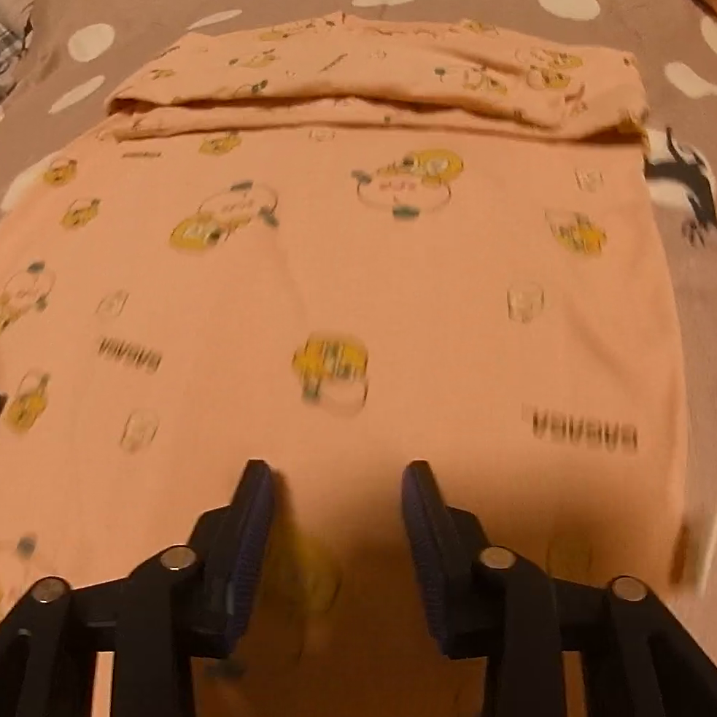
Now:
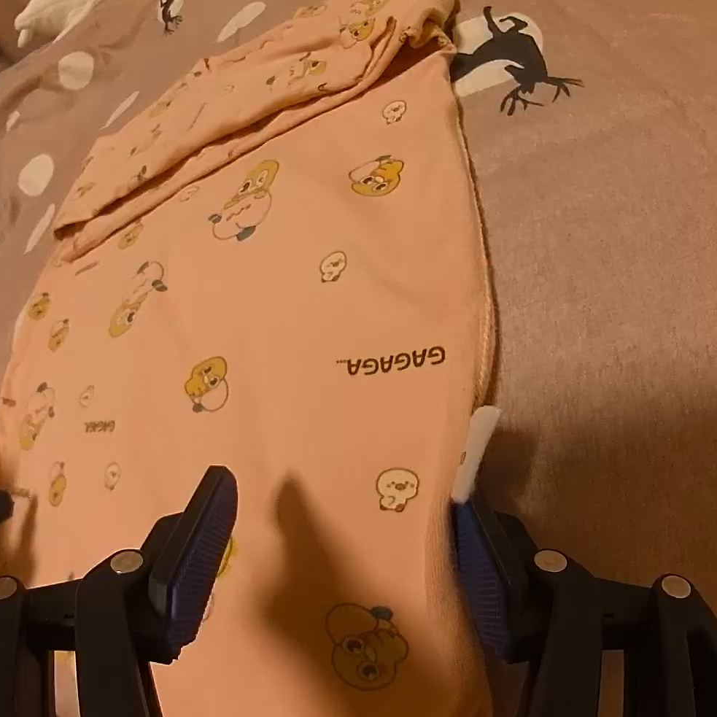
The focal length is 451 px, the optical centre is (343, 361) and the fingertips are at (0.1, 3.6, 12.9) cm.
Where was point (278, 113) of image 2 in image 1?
[452, 108]
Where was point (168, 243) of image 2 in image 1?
[284, 176]
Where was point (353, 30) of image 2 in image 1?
[545, 74]
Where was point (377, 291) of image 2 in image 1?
[581, 352]
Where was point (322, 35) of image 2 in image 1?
[505, 59]
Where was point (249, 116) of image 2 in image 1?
[422, 94]
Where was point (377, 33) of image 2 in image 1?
[571, 91]
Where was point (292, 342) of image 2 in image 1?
[469, 367]
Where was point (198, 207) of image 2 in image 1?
[336, 155]
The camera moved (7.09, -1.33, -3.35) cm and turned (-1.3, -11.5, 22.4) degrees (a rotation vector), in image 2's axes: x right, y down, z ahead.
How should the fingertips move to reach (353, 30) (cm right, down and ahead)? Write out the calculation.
Same point in image 1: (545, 74)
Lens distortion: too large to triangulate
Depth by eye ≈ 20.4 cm
Right of the camera ≈ 0.6 cm
Down from the camera ≈ -18.6 cm
Offset = (right, down, depth) − fingertips = (0.6, -18.6, 20.4) − (0.1, 3.6, 12.9) = (0.5, -22.2, 7.5) cm
Is that point where the fingertips would close? no
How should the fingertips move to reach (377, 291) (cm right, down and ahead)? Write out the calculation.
Same point in image 1: (581, 352)
Lens distortion: large, but it mostly cancels out here
Corrected for the turn = (581, 352) rotated by (1.3, 11.5, -22.4) degrees = (683, 218)
Shift in x = 683 − 377 = 306 px
Pixels from centre = 683 − 343 = 340 px
Depth = (focal length × move right − pixels from centre × move ahead) ÷ shift = (451 × 7.09 − 340 × (-3.35)) ÷ 306 = (3197.59 − (-1139)) ÷ 306 = 4336.59 ÷ 306 = 14.2 cm
Right of the camera = (x − centre x) × depth ÷ focal length = (377 − 343) × 14.2 ÷ 451 = 1.1 cm
Down from the camera = (y − centre y) × depth ÷ focal length = (291 − 361) × 14.2 ÷ 451 = -2.2 cm
Offset = (right, down, depth) − fingertips = (1.1, -2.2, 14.2) − (0.1, 3.6, 12.9) = (1.0, -5.8, 1.3) cm
Is that point where the fingertips would close? no
